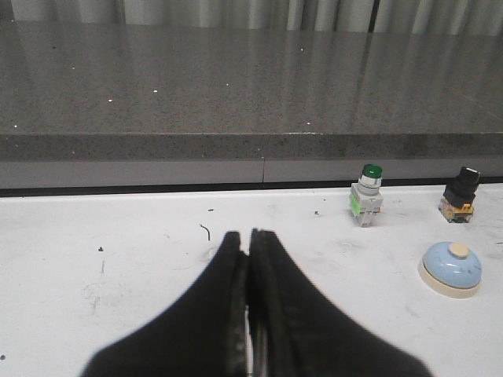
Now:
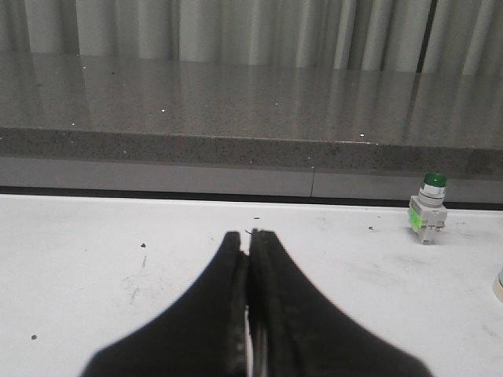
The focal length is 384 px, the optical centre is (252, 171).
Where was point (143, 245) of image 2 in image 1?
[100, 249]
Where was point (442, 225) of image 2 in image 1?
[378, 210]
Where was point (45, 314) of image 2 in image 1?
[10, 332]
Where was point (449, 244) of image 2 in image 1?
[384, 225]
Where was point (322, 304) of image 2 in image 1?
on the gripper
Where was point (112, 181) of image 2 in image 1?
[64, 180]
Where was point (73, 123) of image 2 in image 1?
[15, 125]
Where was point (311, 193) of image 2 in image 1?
[262, 179]
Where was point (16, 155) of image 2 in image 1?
out of view
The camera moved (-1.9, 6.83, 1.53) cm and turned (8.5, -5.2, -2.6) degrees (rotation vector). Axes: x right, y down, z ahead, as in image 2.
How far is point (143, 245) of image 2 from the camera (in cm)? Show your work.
Match in image 1: (100, 249)
Lens distortion: small
With the camera's turn undone = (100, 249) rotated by (-8.5, 5.2, 2.6) degrees = (129, 301)
Parallax in y = 301 - 245 = 56 px
Pixels from centre = 301 - 171 = 130 px
Depth = (focal length · move down - pixels from centre · move ahead) / parallax = (384 · 6.83 - 130 · 1.53) / 56 = (2622.72 - 198.9) / 56 = 2423.82 / 56 = 43.3 cm
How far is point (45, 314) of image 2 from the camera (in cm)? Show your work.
Match in image 1: (10, 332)
Lens distortion: small
With the camera's turn undone = (10, 332) rotated by (-8.5, 5.2, 2.6) degrees = (33, 382)
Parallax in y = 382 - 314 = 68 px
Pixels from centre = 382 - 171 = 211 px
Depth = (focal length · move down - pixels from centre · move ahead) / parallax = (384 · 6.83 - 211 · 1.53) / 68 = (2622.72 - 322.83) / 68 = 2299.89 / 68 = 33.8 cm
